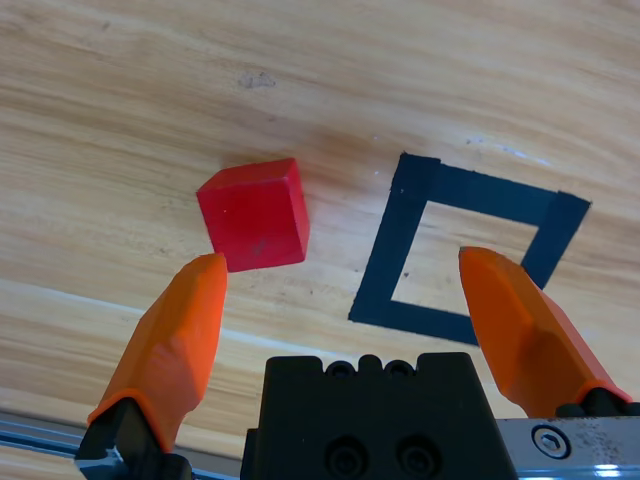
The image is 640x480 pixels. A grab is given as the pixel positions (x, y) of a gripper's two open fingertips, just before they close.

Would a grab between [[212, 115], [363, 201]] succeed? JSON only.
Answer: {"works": false, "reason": "slips"}

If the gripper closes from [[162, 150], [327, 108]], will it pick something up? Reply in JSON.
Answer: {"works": false, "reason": "slips"}

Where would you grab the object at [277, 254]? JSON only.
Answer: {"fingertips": [[190, 154], [333, 246]]}

